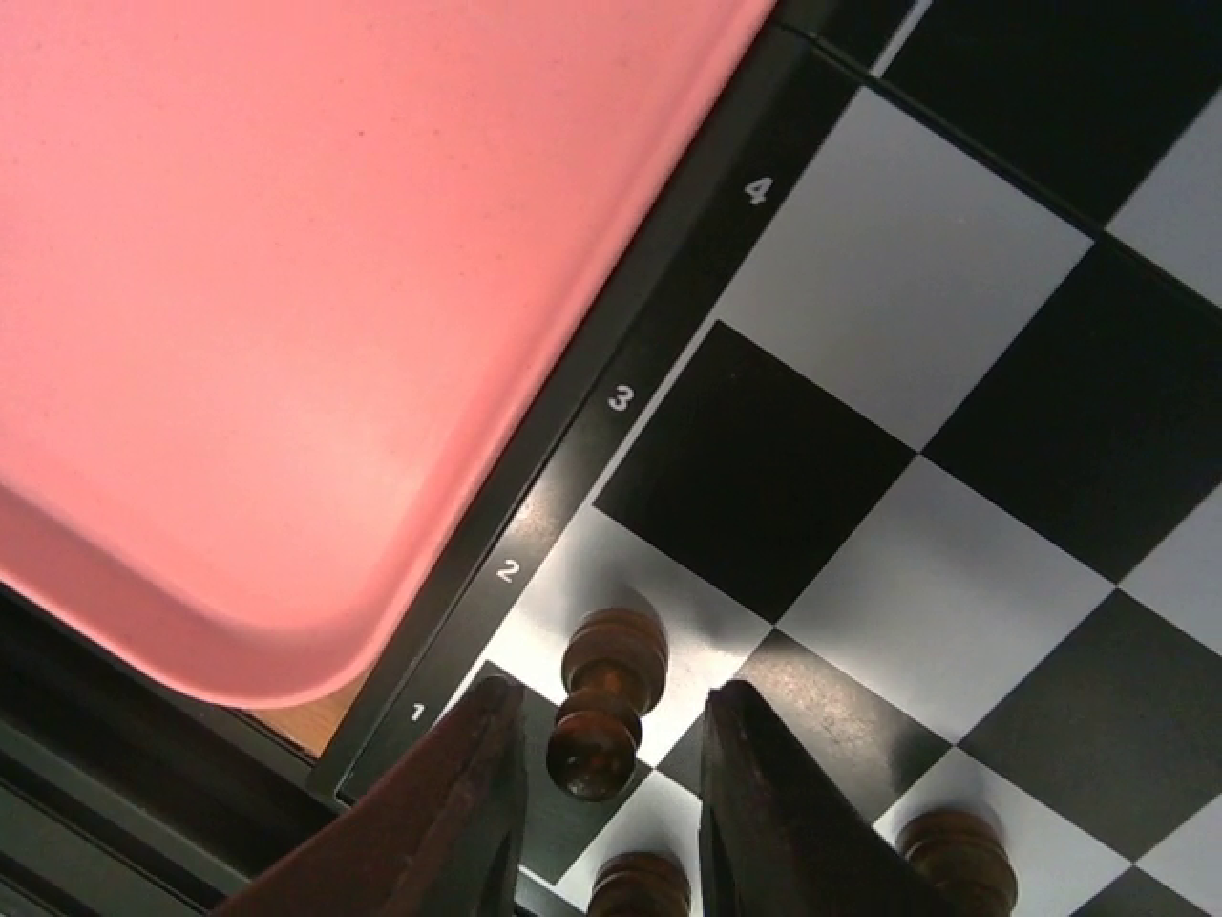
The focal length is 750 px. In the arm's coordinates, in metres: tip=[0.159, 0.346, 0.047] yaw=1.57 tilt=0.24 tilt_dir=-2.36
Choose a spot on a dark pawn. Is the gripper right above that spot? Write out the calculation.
Dark pawn: at (604, 703)
Spot straight below the gripper: (620, 722)
Offset right in the picture ≈ -0.002 m
Offset up in the picture ≈ 0.002 m
Picture right, in the arm's axes = (cos(yaw), sin(yaw)) = (cos(1.57), sin(1.57)) = (0.001, 1.000)
Picture up, in the arm's axes = (-sin(yaw), cos(yaw)) = (-1.000, 0.001)
Move = offset right * picture right + offset up * picture up = -0.002 * (0.001, 1.000) + 0.002 * (-1.000, 0.001) = (-0.002, -0.002) m
Goal = tip + move = (0.159, 0.346) + (-0.002, -0.002) = (0.157, 0.344) m
Distance to move = sqrt((-0.002)^2 + (-0.002)^2) = 0.003 m
Lined up (within 0.02 m)? 0.003 < 0.02, so yes
